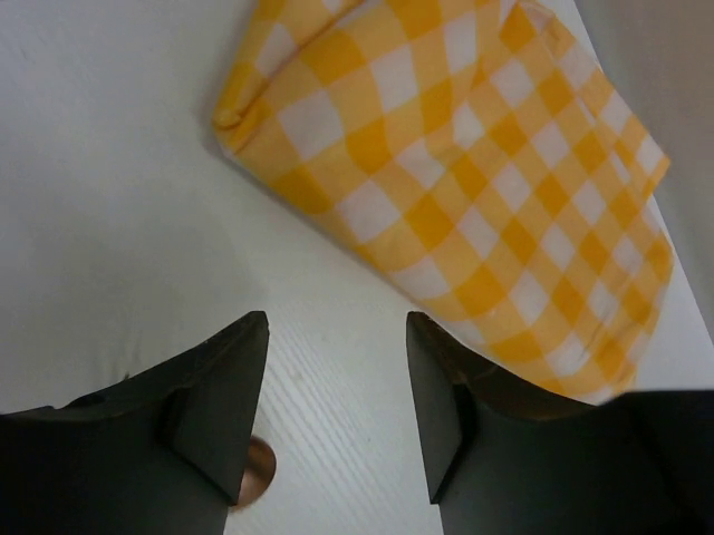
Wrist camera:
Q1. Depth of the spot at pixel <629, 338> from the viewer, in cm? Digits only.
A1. 29.4

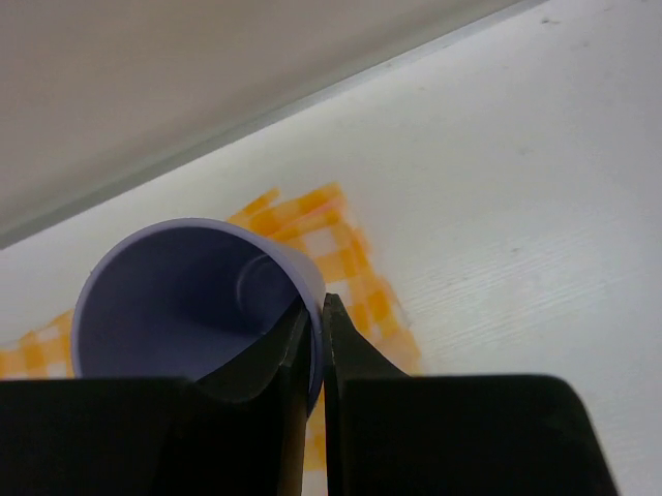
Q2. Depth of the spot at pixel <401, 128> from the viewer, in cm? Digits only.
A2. 39.9

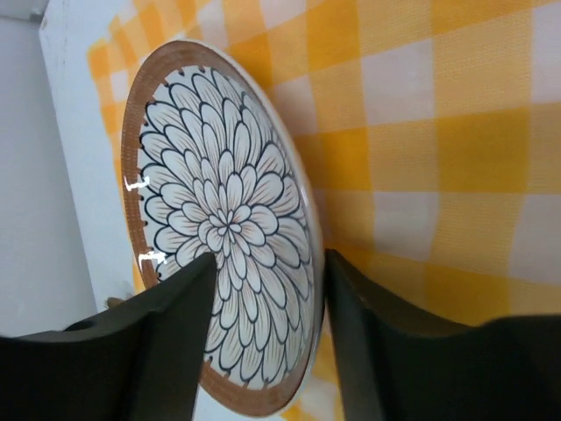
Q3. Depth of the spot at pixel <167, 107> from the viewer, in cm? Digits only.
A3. 21.7

